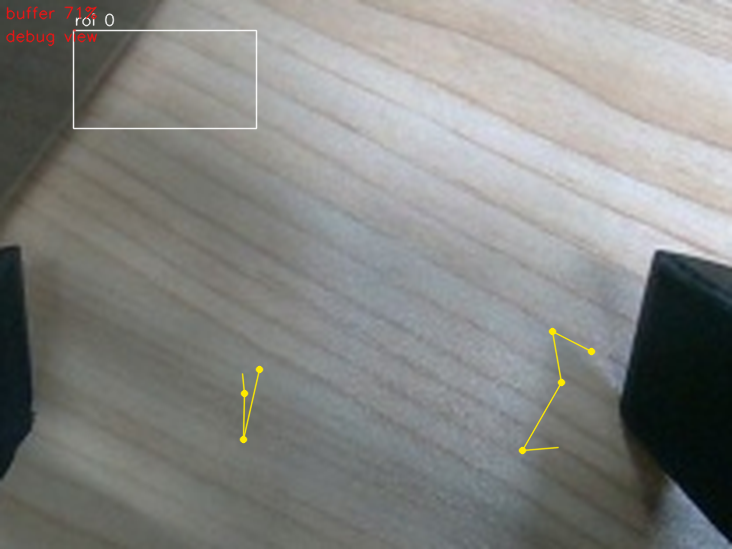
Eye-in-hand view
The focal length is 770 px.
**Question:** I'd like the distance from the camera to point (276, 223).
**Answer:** 4.5 inches.

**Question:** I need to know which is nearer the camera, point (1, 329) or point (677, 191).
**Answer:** Point (1, 329).

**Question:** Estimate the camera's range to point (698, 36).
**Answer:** 5.6 inches.

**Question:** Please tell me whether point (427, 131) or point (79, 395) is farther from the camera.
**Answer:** Point (427, 131).

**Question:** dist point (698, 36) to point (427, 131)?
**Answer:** 2.1 inches.

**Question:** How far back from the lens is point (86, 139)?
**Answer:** 4.6 inches.

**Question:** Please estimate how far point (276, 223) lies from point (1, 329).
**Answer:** 1.8 inches.

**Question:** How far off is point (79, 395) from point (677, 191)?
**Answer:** 3.7 inches.

